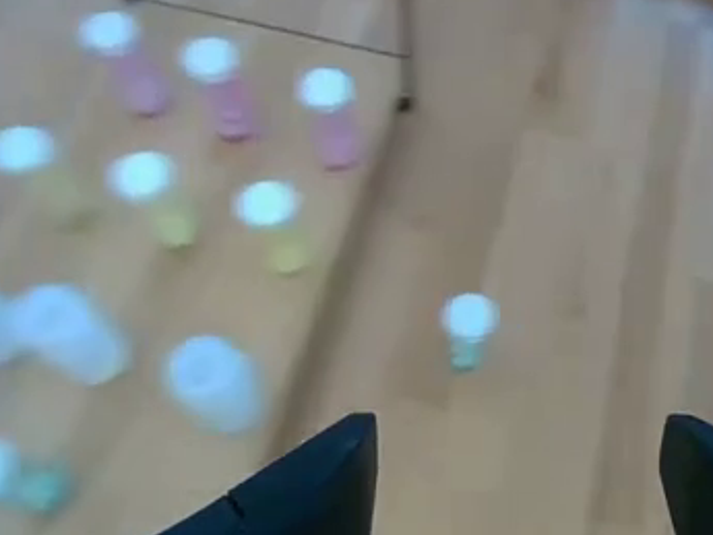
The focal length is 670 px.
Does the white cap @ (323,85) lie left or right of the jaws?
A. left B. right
A
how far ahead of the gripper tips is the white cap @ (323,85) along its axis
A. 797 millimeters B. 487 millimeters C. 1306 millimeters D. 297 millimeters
D
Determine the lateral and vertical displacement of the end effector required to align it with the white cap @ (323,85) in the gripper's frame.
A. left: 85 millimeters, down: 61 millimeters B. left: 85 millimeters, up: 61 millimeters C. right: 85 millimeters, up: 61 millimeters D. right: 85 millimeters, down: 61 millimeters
B
